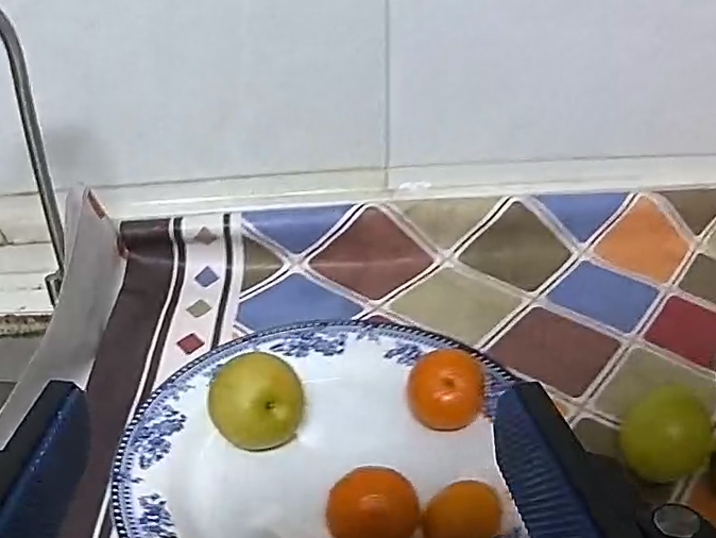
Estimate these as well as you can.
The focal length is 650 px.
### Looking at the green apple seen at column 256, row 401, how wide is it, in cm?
about 4.6 centimetres

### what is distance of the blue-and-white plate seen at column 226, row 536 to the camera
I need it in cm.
about 27.0 centimetres

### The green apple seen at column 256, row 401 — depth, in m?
about 0.300 metres

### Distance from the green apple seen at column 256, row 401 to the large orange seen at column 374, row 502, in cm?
about 7.8 centimetres

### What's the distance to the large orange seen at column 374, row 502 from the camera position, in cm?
about 24.8 centimetres

